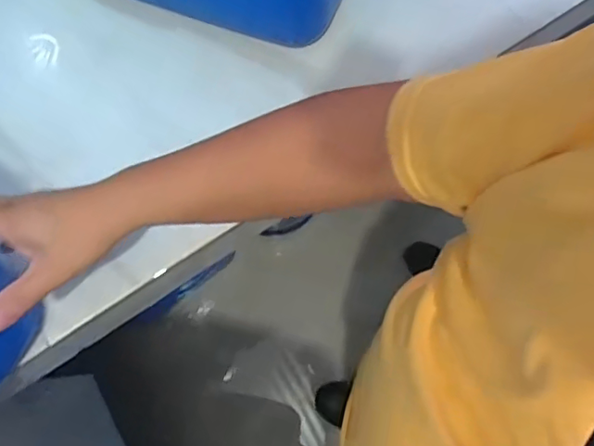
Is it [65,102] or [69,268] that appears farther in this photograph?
[65,102]

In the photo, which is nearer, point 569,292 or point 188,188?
point 569,292

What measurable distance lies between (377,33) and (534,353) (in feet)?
1.438

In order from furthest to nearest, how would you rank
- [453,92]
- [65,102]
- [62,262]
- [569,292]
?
[65,102] > [62,262] > [453,92] > [569,292]

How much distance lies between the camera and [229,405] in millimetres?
1464

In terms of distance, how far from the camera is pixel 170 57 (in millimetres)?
610

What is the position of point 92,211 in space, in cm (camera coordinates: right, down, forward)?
(-16.5, -1.2, 44.9)

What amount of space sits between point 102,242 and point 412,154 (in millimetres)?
251

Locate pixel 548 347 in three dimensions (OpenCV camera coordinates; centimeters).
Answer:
(11.3, 5.3, 27.3)

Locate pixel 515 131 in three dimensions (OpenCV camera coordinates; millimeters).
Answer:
(118, -52, 307)

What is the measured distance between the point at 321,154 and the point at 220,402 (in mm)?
1169

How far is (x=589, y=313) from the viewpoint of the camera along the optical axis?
0.254 metres

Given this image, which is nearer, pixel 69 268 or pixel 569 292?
pixel 569 292

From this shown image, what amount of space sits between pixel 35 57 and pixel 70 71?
0.045m

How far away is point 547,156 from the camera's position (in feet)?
0.919

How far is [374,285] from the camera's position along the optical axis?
174.7 centimetres

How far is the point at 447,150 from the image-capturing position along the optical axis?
35.4 centimetres

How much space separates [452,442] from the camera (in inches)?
13.56

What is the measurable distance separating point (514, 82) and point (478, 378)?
0.540 feet

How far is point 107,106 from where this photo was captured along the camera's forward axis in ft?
2.027

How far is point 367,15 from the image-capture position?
24.18 inches

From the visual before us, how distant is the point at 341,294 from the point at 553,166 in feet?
4.935

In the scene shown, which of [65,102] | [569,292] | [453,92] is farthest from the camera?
[65,102]
